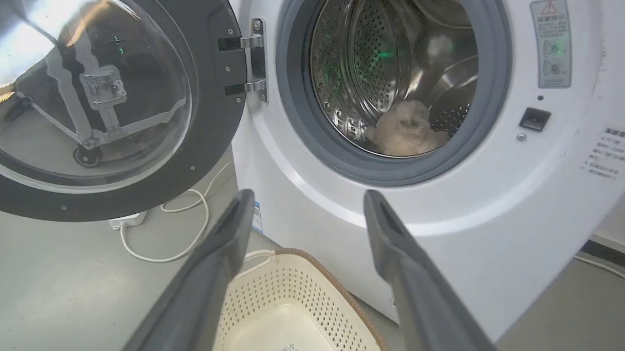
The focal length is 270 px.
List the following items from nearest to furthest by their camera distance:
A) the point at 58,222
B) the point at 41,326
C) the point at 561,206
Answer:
the point at 561,206 < the point at 41,326 < the point at 58,222

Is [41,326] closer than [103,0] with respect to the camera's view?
No

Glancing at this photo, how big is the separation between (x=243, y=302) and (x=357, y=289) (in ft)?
0.794

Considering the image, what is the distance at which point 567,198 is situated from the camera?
0.283 metres

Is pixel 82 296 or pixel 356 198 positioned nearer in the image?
pixel 356 198

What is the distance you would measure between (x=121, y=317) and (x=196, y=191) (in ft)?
1.459

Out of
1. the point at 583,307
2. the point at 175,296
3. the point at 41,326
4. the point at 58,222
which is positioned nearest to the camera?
the point at 175,296

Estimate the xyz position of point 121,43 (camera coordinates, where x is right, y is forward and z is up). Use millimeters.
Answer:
(-225, 308, 156)

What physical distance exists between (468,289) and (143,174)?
1.673 feet

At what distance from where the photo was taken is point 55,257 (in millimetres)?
689

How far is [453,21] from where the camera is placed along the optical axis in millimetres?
601

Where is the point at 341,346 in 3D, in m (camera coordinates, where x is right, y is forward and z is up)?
(0.055, 0.511, -0.330)

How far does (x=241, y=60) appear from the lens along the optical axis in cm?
45.9

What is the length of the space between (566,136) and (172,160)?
0.536 metres

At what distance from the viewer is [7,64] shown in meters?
0.272

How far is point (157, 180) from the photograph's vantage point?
0.466 metres

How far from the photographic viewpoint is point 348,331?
483 millimetres

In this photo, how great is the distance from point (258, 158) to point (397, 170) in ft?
1.002

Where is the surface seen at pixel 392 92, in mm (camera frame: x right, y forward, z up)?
(218, 761, 229)

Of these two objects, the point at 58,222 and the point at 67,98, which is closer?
the point at 67,98

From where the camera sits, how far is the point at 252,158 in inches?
23.93

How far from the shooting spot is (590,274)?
702 mm

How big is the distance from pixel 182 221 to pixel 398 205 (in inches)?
26.38
